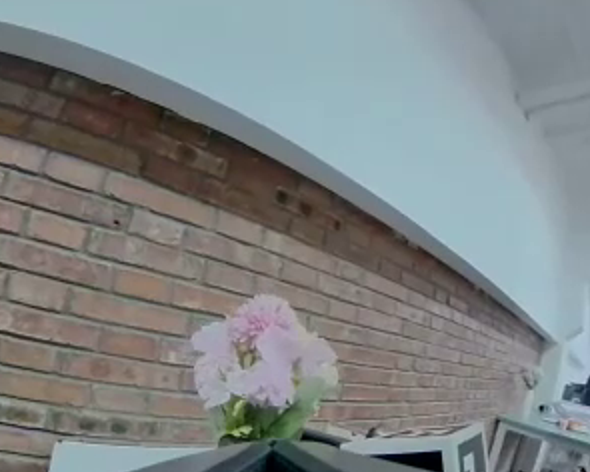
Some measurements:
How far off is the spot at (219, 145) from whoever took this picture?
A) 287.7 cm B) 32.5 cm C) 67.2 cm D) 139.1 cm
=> C
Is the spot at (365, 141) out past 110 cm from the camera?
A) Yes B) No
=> B
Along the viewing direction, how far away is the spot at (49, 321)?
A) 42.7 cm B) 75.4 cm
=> A
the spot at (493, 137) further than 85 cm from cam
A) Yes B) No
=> A
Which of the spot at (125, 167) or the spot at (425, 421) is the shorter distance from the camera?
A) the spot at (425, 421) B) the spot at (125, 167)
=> B
